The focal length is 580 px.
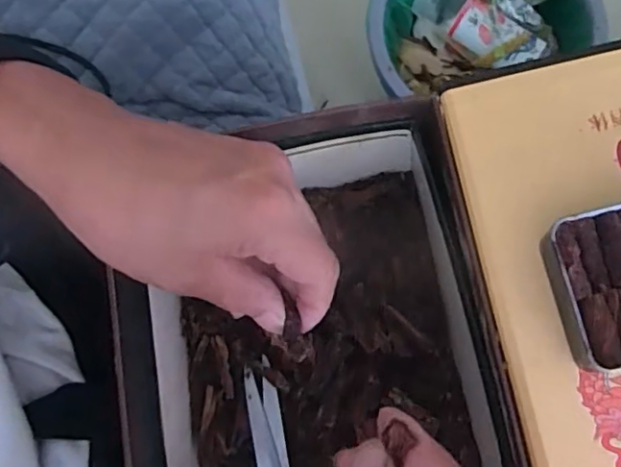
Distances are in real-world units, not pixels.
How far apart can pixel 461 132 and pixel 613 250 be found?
0.296ft

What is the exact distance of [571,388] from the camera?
0.769 ft

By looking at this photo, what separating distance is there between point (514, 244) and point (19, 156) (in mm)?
213

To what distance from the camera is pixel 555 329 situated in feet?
0.793

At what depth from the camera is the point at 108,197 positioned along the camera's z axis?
24.1cm

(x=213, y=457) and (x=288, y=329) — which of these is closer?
(x=288, y=329)

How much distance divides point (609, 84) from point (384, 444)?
19.6 centimetres

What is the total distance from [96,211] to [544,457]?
21.1 cm

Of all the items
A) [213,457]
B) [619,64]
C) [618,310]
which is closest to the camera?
[618,310]

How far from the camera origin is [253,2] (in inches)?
20.88

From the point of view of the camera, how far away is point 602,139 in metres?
0.260

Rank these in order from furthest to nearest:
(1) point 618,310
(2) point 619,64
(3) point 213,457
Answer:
1. (3) point 213,457
2. (2) point 619,64
3. (1) point 618,310

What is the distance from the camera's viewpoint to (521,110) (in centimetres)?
27.0

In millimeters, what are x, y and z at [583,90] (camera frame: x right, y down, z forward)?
(131, -68, 265)

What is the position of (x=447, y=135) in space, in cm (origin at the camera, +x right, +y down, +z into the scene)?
(6.8, -4.8, 28.0)

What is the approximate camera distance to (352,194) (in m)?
0.371

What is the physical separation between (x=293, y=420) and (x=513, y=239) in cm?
16.7

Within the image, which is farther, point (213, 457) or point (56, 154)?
point (213, 457)

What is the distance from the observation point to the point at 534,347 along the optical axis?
0.242 meters

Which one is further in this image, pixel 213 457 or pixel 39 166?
pixel 213 457

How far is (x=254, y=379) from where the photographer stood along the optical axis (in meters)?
0.335

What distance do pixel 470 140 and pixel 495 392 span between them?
0.121 metres

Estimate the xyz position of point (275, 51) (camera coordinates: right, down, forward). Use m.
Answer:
(-0.030, -0.167, 0.546)
